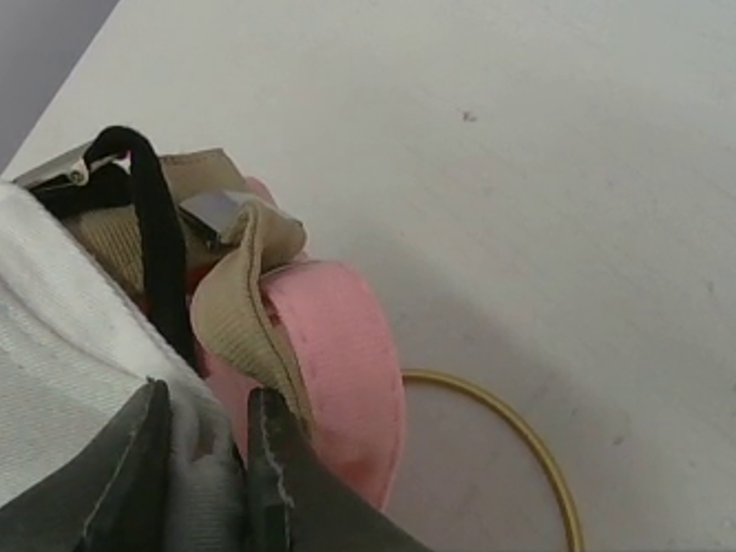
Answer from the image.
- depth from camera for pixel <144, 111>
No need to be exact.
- 0.46 meters
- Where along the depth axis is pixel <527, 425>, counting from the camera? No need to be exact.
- 0.31 meters
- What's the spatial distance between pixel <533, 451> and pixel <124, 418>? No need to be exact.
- 0.21 meters
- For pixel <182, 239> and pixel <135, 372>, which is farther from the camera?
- Pixel <182, 239>
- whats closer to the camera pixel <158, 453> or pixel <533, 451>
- Pixel <158, 453>
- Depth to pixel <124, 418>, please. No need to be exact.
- 0.12 meters
